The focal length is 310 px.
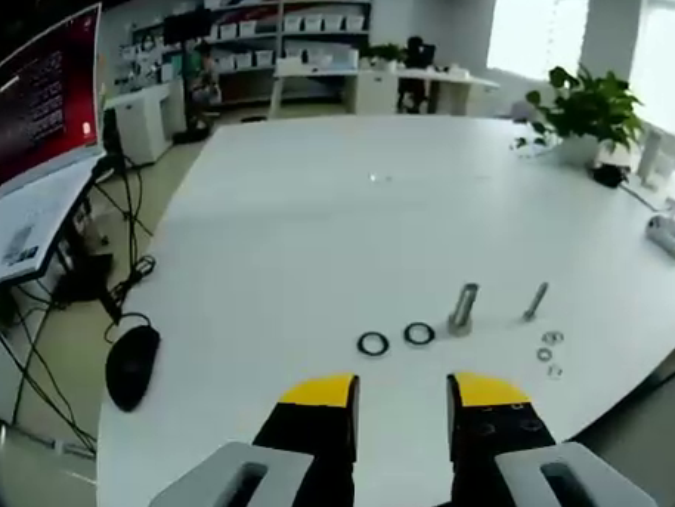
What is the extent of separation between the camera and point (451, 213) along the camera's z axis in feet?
1.779

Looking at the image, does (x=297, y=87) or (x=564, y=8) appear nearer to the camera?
(x=564, y=8)

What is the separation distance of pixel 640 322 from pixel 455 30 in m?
5.444

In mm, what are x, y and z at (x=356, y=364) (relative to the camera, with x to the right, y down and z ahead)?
(17, 116, 316)

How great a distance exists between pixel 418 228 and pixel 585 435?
0.400 metres

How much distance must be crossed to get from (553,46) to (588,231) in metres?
3.315

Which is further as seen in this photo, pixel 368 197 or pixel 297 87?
pixel 297 87

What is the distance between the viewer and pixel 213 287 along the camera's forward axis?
411 millimetres

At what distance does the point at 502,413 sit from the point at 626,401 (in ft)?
1.164

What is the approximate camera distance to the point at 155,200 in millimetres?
2290

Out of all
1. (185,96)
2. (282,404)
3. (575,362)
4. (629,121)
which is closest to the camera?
(282,404)

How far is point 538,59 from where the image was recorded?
8.255 ft

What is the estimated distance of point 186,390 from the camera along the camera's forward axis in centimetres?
28.9

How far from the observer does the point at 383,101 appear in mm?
2754

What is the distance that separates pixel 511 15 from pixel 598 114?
3.599 m

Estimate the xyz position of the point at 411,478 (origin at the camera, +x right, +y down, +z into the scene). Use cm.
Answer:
(5.3, 19.6, 21.5)

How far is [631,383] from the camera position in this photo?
0.229 m

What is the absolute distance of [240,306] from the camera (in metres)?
0.384

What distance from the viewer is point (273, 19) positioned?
4.006m

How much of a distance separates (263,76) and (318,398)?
5.415 meters

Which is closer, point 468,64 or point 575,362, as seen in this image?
point 575,362

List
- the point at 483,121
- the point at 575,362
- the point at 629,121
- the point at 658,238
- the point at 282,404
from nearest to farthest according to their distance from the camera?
the point at 282,404, the point at 575,362, the point at 658,238, the point at 629,121, the point at 483,121

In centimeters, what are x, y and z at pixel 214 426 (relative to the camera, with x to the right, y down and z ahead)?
(-12.9, 16.9, 26.0)
